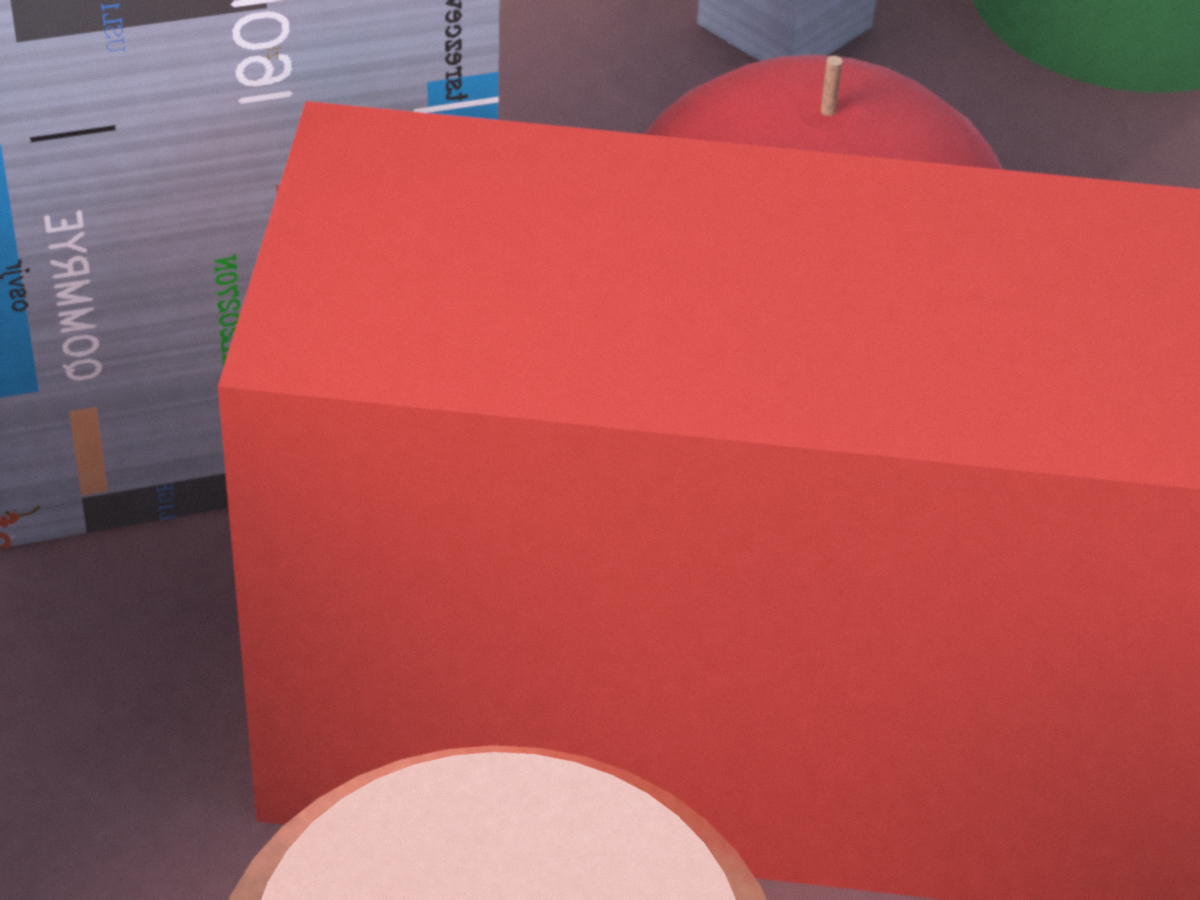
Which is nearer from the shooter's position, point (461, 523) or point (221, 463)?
point (461, 523)

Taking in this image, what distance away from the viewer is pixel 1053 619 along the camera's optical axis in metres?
0.371

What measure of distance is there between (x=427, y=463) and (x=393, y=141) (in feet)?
0.184

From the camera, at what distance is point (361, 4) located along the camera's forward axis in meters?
0.403

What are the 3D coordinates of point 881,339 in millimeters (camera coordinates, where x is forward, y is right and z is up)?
(369, 38, 15)

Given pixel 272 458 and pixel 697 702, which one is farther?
pixel 697 702

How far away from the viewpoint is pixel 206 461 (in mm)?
460

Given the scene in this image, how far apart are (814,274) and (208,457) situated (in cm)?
12.8

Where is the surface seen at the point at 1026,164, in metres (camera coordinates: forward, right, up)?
(0.543, 0.084, 0.056)

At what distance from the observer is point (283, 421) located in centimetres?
36.1

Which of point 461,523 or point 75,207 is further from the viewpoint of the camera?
point 75,207

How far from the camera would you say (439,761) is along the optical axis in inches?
10.39

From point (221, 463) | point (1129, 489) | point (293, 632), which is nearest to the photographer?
point (1129, 489)

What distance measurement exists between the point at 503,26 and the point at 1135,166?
0.132 metres

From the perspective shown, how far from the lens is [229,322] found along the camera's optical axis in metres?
0.440

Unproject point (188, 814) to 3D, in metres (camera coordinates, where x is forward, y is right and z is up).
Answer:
(0.424, -0.063, -0.056)

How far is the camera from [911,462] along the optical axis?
1.159 ft

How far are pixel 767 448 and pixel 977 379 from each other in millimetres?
31

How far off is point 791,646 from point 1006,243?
0.209 ft

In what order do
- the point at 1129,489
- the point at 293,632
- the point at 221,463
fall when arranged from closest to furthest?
the point at 1129,489 < the point at 293,632 < the point at 221,463

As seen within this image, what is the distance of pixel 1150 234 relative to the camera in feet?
1.266

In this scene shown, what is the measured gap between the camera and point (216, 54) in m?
0.403

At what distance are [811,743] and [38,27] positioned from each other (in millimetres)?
150
